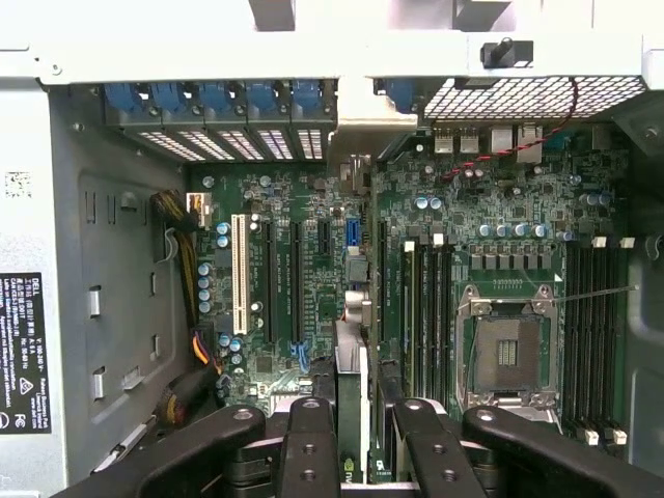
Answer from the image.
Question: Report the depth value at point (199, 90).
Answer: ~17.6 cm.

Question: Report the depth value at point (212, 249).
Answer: ~30.0 cm.

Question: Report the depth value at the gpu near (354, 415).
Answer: ~13.0 cm.

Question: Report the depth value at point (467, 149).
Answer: ~28.3 cm.

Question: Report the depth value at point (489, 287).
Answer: ~30.3 cm.

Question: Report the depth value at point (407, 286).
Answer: ~29.6 cm.

